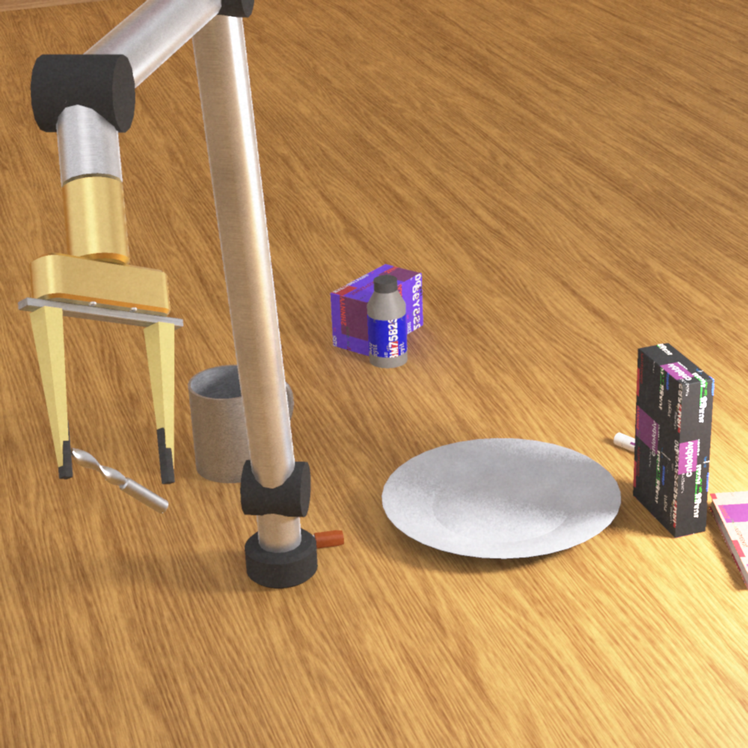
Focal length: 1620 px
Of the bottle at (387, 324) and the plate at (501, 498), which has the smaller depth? The plate
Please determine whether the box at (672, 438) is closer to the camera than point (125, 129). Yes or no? No
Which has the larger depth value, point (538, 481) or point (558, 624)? Point (538, 481)
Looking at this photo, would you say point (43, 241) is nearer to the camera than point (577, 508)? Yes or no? No
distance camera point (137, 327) ~7.2 feet
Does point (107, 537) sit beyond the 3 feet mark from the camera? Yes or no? Yes
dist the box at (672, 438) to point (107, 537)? ~2.0 feet
